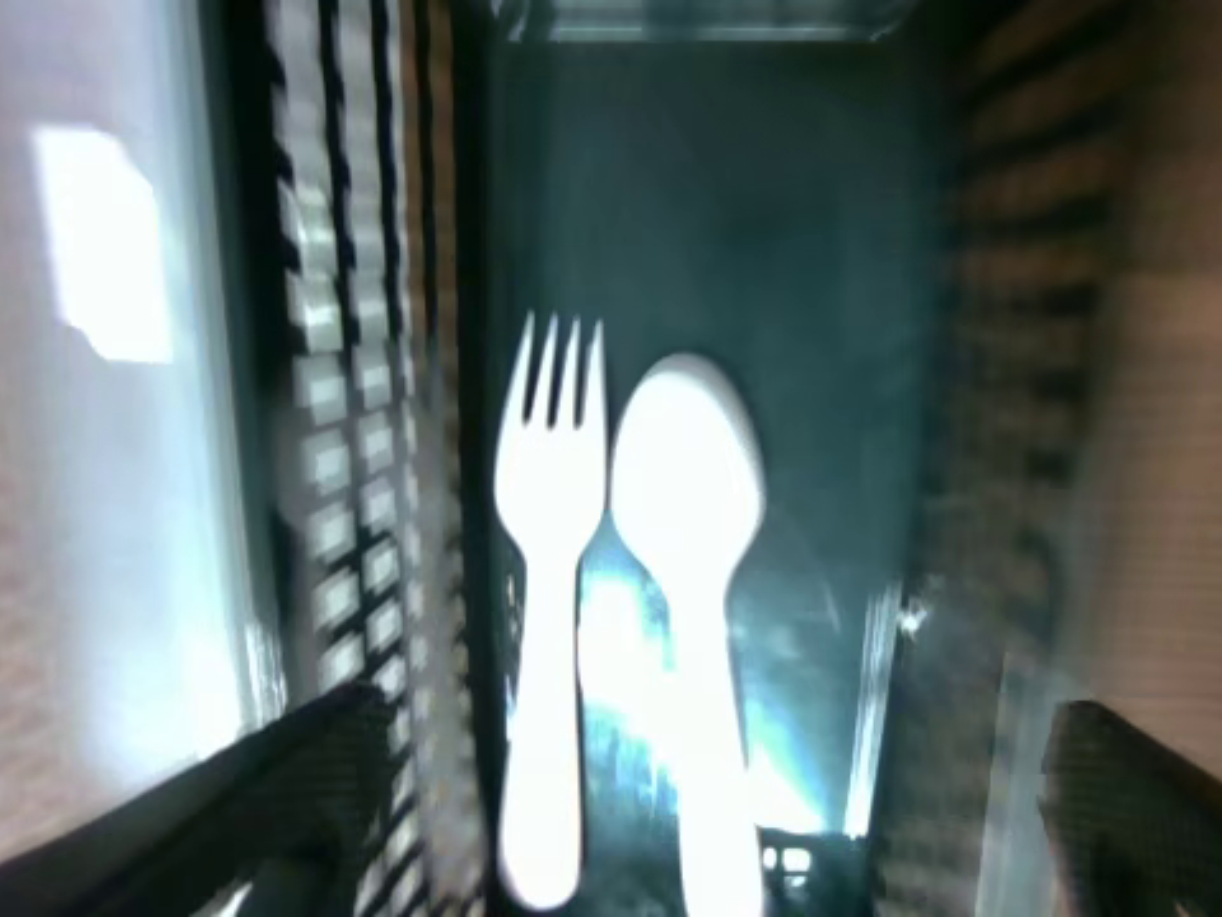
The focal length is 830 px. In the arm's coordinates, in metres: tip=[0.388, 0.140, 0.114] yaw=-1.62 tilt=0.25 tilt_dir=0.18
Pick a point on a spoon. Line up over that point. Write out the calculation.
Spoon: at (686, 469)
Where the gripper would land: (745, 503)
Gap right in the image ≈ -0.015 m
Gap up in the image ≈ 0.009 m
Image right, in the arm's axes = (cos(yaw), sin(yaw)) = (cos(-1.62), sin(-1.62)) = (-0.049, -0.999)
Image up, in the arm's axes = (-sin(yaw), cos(yaw)) = (0.999, -0.049)
Move = gap right × image right + gap up × image up = -0.015 × (-0.049, -0.999) + 0.009 × (0.999, -0.049) = (0.010, 0.015) m
Goal = tip + move = (0.388, 0.140) + (0.010, 0.015) = (0.398, 0.155) m
Length of the move = √(0.010² + 0.015²) = 0.018 m
Already lined up (within 0.02 m)? 0.018 < 0.02, so yes
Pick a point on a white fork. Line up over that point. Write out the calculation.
White fork: at (551, 454)
Where the gripper would land: (745, 503)
Gap right in the image ≈ -0.049 m
Gap up in the image ≈ 0.014 m
Image right, in the arm's axes = (cos(yaw), sin(yaw)) = (cos(-1.62), sin(-1.62)) = (-0.049, -0.999)
Image up, in the arm's axes = (-sin(yaw), cos(yaw)) = (0.999, -0.049)
Move = gap right × image right + gap up × image up = -0.049 × (-0.049, -0.999) + 0.014 × (0.999, -0.049) = (0.016, 0.048) m
Goal = tip + move = (0.388, 0.140) + (0.016, 0.048) = (0.404, 0.188) m
Length of the move = √(0.016² + 0.048²) = 0.051 m
Already lined up (within 0.02 m)? 0.051 ≥ 0.02, so no
